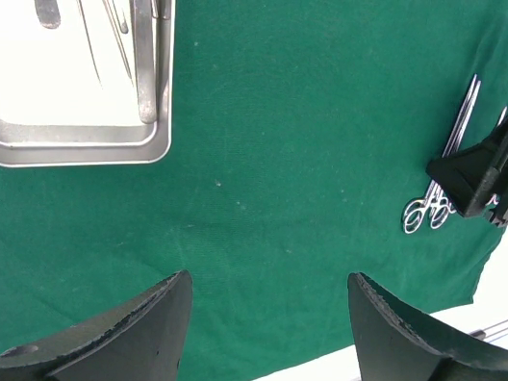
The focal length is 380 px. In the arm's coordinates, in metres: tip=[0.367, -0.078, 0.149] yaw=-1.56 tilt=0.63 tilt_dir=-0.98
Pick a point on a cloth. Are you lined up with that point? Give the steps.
Cloth: at (315, 106)
Where the gripper would land if lowered vertically: (173, 169)
Offset right in the image: about 0.110 m
Offset up in the image: about 0.027 m
Image right, in the arm's axes = (cos(yaw), sin(yaw)) = (cos(-1.56), sin(-1.56)) = (0.011, -1.000)
Image up, in the arm's axes = (-sin(yaw), cos(yaw)) = (1.000, 0.011)
Move = offset right * image right + offset up * image up = 0.110 * (0.011, -1.000) + 0.027 * (1.000, 0.011) = (0.028, -0.110) m
Goal = tip + move = (0.367, -0.078) + (0.028, -0.110) = (0.395, -0.188) m
Length of the move = sqrt(0.028^2 + (-0.110)^2) = 0.114 m
Lined up (within 0.02 m)? 0.114 >= 0.02, so no
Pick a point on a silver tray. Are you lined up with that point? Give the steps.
Silver tray: at (75, 72)
Where the gripper would land if lowered vertically: (173, 169)
Offset right in the image: about -0.042 m
Offset up in the image: about 0.063 m
Image right, in the arm's axes = (cos(yaw), sin(yaw)) = (cos(-1.56), sin(-1.56)) = (0.011, -1.000)
Image up, in the arm's axes = (-sin(yaw), cos(yaw)) = (1.000, 0.011)
Move = offset right * image right + offset up * image up = -0.042 * (0.011, -1.000) + 0.063 * (1.000, 0.011) = (0.063, 0.043) m
Goal = tip + move = (0.367, -0.078) + (0.063, 0.043) = (0.430, -0.035) m
Length of the move = sqrt(0.063^2 + 0.043^2) = 0.076 m
Lined up (within 0.02 m)? 0.076 >= 0.02, so no
